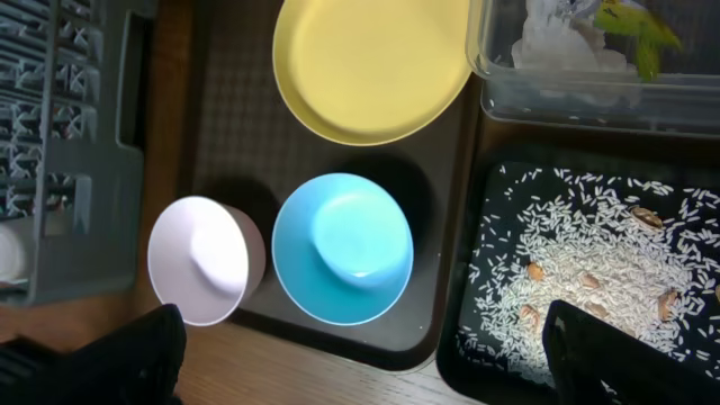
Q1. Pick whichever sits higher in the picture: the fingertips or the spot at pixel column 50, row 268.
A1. the spot at pixel column 50, row 268

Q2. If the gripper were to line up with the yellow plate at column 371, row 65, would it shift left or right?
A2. right

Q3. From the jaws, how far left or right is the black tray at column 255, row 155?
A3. left by 10.4 cm

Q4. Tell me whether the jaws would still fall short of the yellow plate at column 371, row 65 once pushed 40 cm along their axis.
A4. no

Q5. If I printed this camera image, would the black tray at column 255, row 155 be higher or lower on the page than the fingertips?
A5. higher

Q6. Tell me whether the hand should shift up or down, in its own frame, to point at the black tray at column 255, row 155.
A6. down

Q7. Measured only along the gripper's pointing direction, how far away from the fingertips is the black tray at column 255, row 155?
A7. about 28.1 cm

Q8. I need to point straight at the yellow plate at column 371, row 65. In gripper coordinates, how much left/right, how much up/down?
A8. right by 1.2 cm, then up by 4.6 cm

